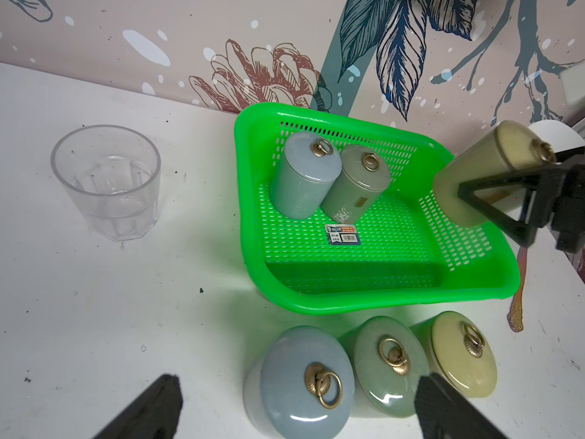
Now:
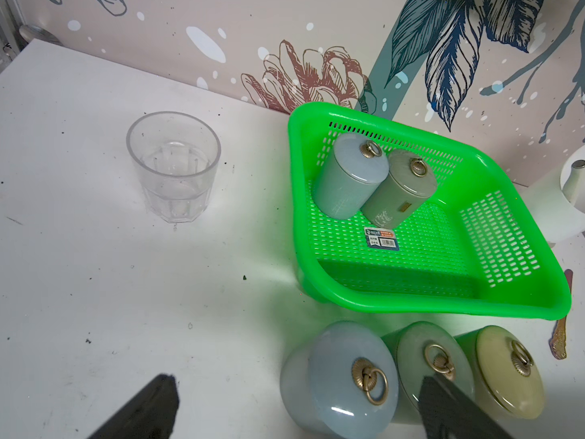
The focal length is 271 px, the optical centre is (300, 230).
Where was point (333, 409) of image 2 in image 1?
[290, 417]
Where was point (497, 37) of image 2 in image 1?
[441, 27]
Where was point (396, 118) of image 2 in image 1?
[352, 112]
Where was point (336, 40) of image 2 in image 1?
[284, 37]
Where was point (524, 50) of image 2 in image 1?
[468, 37]
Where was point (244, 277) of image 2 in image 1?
[201, 290]
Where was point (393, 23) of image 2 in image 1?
[339, 17]
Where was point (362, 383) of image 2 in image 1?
[315, 389]
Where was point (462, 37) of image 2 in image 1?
[407, 28]
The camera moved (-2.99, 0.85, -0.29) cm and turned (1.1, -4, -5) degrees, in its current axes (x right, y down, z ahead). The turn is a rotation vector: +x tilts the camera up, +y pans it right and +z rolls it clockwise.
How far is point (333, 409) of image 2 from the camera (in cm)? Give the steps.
Same point in image 1: (290, 417)
Lens distortion: small, but non-square pixels can throw off triangulation
Depth ≈ 18.8 cm
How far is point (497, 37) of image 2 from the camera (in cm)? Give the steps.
Same point in image 1: (441, 27)
Lens distortion: small, but non-square pixels can throw off triangulation
Depth ≈ 44.2 cm
